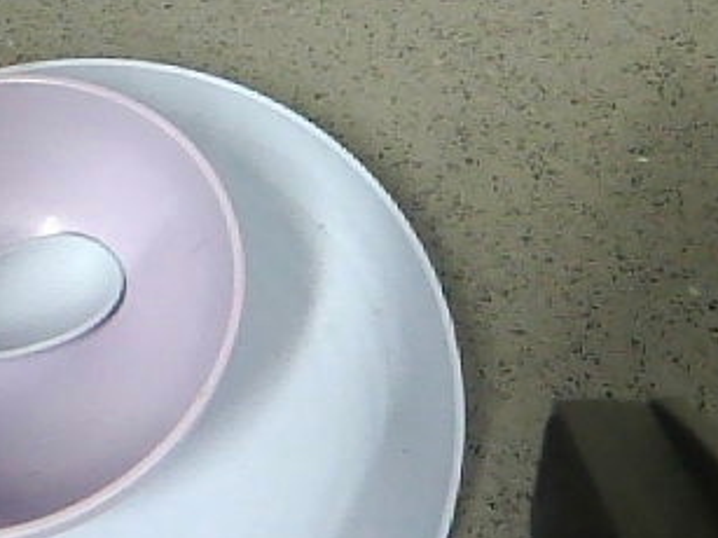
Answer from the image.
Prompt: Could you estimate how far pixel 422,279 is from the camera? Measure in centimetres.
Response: 34.1

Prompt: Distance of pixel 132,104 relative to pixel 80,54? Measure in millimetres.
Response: 96

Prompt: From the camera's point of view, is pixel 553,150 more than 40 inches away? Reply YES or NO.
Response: NO

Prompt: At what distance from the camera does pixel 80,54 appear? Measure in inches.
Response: 16.0

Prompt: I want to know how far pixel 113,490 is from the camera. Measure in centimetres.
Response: 26.9

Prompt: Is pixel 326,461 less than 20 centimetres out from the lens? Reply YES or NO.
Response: NO

